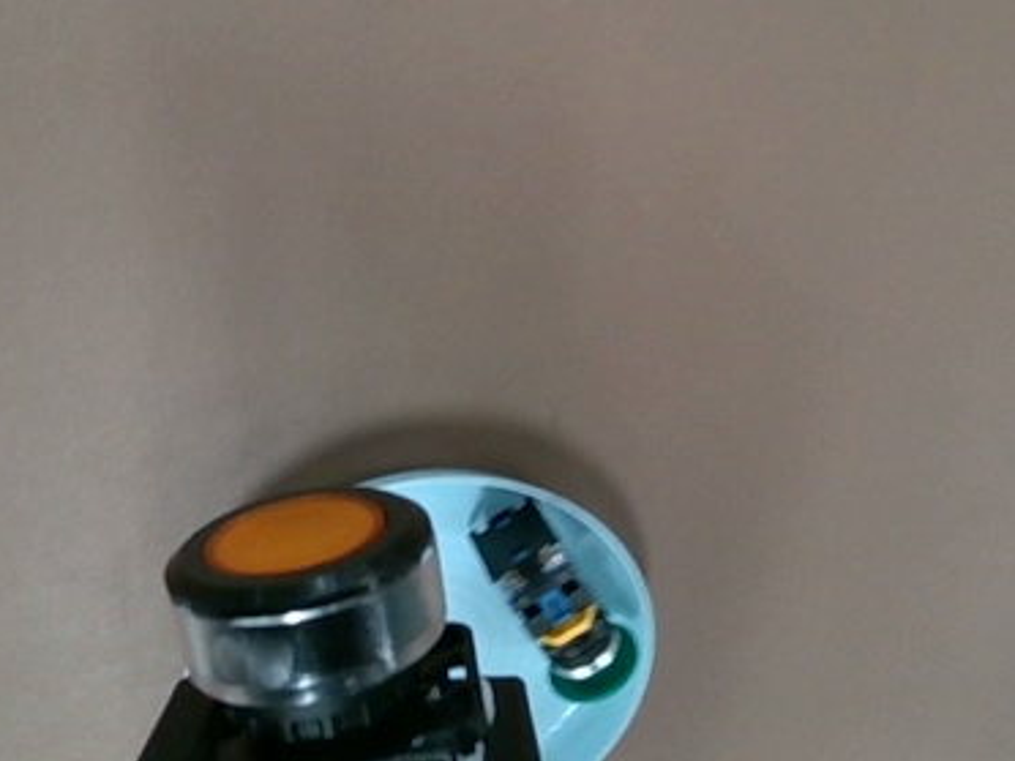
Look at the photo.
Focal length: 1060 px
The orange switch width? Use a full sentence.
The estimated width of the orange switch is 0.035 m.
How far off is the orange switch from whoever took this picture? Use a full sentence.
In camera coordinates, the orange switch has a depth of 0.129 m.
